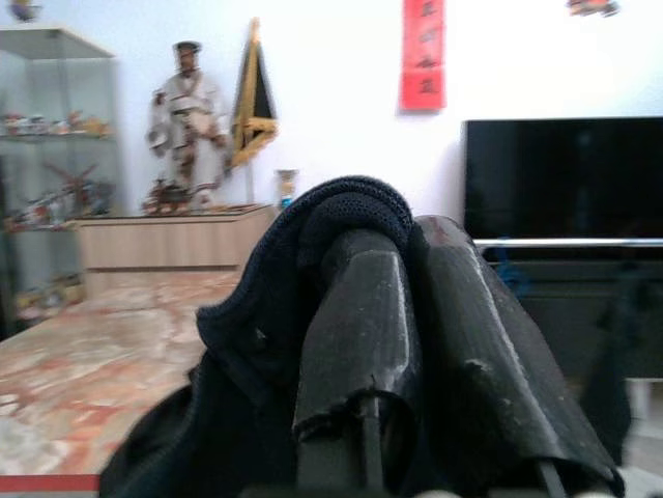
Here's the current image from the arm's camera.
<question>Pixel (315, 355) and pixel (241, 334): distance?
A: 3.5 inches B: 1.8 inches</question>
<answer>B</answer>
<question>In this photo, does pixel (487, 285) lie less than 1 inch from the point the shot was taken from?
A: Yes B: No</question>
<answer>B</answer>
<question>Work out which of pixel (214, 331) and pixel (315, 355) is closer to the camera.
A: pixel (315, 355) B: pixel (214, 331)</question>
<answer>A</answer>
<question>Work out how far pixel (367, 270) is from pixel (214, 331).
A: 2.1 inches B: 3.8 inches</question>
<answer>A</answer>
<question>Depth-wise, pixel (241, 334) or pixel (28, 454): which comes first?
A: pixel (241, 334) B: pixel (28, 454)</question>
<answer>A</answer>
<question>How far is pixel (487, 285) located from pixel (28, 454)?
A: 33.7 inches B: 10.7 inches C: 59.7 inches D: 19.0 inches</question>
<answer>D</answer>
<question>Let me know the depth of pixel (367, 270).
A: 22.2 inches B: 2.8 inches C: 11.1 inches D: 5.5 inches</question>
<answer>B</answer>
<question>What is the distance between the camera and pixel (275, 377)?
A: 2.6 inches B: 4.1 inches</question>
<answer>B</answer>
